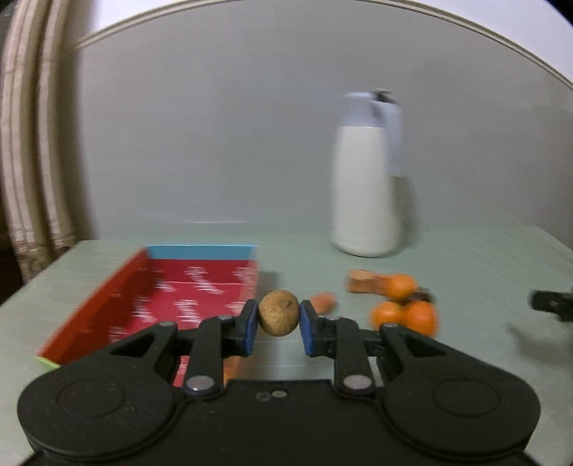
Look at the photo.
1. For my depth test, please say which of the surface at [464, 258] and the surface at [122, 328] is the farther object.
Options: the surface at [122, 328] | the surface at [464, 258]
the surface at [464, 258]
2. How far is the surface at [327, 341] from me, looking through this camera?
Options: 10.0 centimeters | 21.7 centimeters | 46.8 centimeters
10.0 centimeters
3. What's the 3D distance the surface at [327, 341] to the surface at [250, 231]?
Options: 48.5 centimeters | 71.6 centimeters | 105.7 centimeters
48.5 centimeters
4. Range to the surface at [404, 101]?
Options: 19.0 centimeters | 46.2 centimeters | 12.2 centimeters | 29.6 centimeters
46.2 centimeters
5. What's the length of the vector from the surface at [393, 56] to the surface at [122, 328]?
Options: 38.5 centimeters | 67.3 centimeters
67.3 centimeters
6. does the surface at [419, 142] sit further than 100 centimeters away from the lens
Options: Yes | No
No
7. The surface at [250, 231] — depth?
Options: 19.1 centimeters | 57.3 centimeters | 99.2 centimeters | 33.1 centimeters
57.3 centimeters
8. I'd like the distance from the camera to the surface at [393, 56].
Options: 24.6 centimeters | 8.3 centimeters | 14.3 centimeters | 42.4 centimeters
42.4 centimeters
